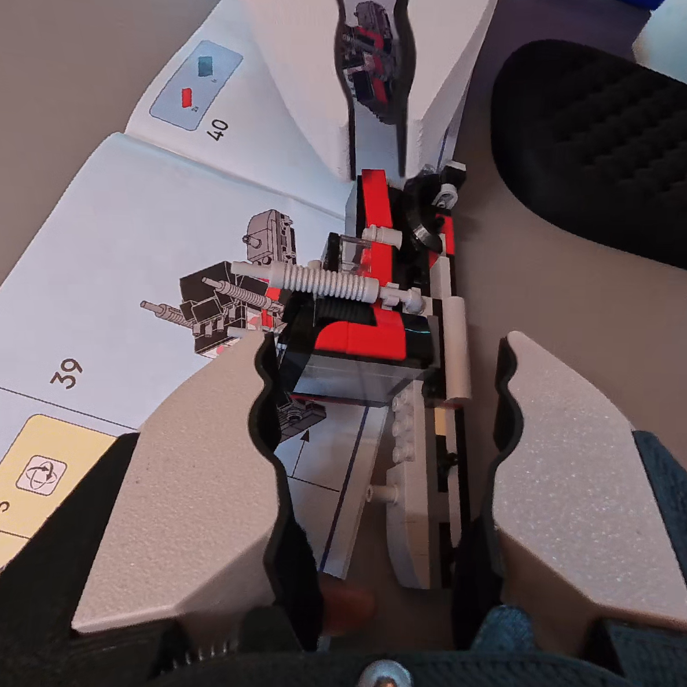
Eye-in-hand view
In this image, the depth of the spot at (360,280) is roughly 12.6 cm.
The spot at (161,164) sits 18.9 cm from the camera.
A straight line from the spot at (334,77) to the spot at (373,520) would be 12.8 cm long.
